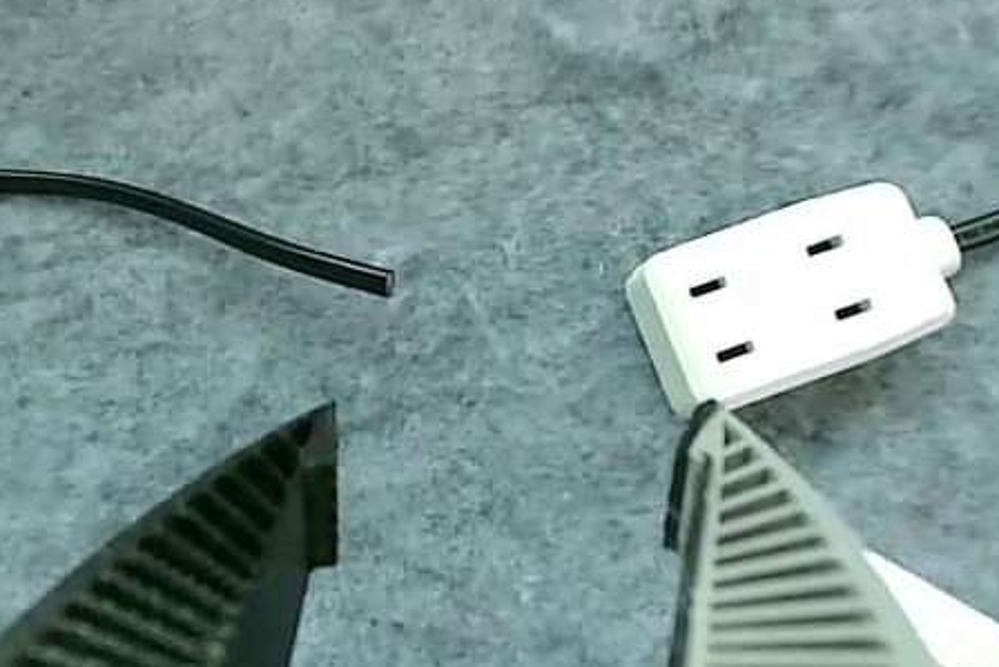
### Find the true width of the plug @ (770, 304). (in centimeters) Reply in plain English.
The plug @ (770, 304) is approximately 2.8 cm in width.

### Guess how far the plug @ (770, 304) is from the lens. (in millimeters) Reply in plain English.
From where the picture was taken, the plug @ (770, 304) is about 166 mm away.

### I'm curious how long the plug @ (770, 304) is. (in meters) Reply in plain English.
The longest side of the plug @ (770, 304) is approximately 0.054 m.

